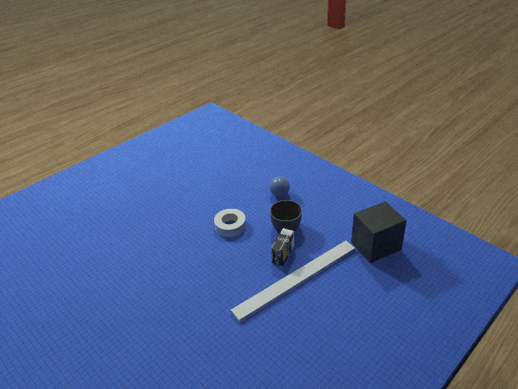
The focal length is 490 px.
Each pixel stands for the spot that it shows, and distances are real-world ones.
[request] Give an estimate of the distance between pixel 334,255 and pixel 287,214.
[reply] 5.5 in.
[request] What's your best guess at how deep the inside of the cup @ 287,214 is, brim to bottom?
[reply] 1.4 in.
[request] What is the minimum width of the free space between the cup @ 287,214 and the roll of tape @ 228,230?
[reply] 2.0 in.
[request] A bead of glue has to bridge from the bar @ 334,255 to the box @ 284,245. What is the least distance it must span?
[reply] 1.1 in.
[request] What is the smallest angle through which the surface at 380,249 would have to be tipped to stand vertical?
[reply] 0 degrees.
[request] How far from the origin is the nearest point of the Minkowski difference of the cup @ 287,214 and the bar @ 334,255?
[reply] 3.0 in.
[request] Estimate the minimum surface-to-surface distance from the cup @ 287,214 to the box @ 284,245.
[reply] 0.5 in.
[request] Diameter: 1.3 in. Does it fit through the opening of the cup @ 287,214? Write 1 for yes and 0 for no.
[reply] 1
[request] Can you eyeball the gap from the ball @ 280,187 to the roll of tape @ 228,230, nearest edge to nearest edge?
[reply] 3.3 in.
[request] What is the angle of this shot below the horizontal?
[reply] 39 degrees.
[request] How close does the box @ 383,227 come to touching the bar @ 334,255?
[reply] 0.2 in.
